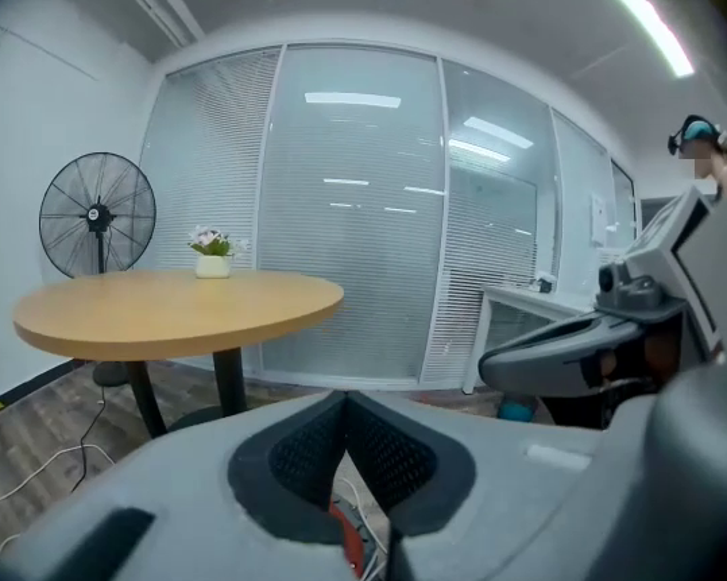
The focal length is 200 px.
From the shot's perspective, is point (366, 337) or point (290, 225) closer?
point (290, 225)

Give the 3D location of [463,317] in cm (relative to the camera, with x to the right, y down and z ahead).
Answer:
(65.6, 17.5, 127.4)

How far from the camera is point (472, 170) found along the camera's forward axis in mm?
1131

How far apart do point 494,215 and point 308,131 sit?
1.276m

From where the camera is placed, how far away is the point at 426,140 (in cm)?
107.4

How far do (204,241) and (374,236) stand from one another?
0.846 metres

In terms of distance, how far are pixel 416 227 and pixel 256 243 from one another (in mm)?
932

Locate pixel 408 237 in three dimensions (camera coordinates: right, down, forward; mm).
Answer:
(261, -306, 1163)

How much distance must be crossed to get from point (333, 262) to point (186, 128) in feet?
4.704

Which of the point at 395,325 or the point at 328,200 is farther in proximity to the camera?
the point at 395,325

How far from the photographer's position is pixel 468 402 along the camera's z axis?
1184 mm

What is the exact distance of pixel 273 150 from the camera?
993mm

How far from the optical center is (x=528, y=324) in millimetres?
1318

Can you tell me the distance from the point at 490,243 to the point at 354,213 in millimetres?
897

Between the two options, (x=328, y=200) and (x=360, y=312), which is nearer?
(x=328, y=200)

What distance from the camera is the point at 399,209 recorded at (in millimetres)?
1131

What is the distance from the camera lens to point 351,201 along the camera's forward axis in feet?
3.597

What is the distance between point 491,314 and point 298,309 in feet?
4.211

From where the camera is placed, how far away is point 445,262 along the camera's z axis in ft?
3.955

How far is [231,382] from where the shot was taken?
445 mm

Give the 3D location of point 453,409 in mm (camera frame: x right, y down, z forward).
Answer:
(573, 734, 1121)
